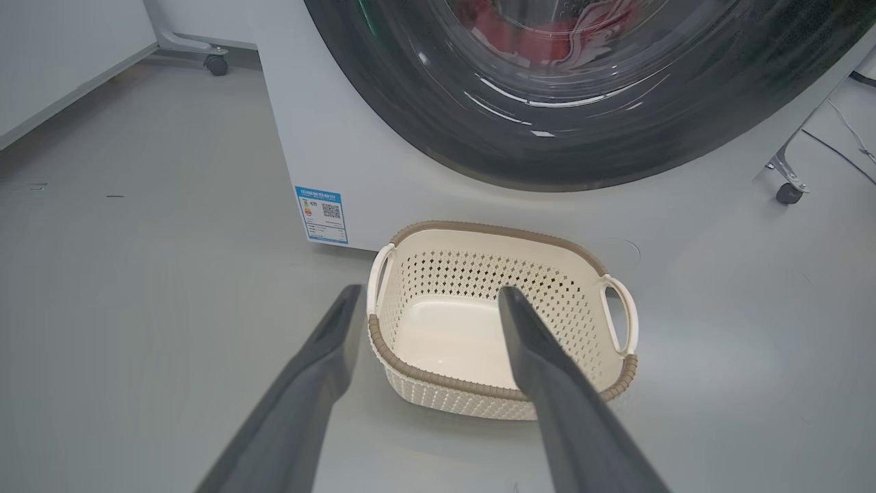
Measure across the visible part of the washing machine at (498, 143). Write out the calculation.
Real size ~ 53.2 cm
Opposite edges: (282, 143), (783, 143)
Size in pixels = 783 - 282 = 501 px
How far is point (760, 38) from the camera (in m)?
0.254
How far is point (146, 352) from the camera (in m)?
0.399
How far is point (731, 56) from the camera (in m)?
0.268
